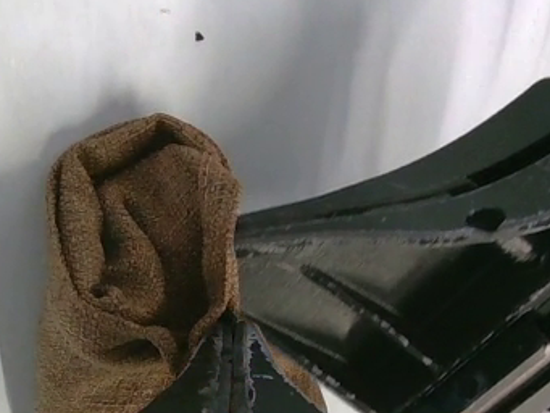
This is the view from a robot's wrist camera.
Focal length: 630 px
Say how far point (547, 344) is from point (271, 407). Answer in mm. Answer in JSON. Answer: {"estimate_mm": 97}
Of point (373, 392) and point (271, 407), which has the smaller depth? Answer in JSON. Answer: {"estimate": "point (271, 407)"}
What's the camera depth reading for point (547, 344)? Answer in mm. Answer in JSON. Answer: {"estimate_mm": 160}
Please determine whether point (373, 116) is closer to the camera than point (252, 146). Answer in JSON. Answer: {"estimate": false}
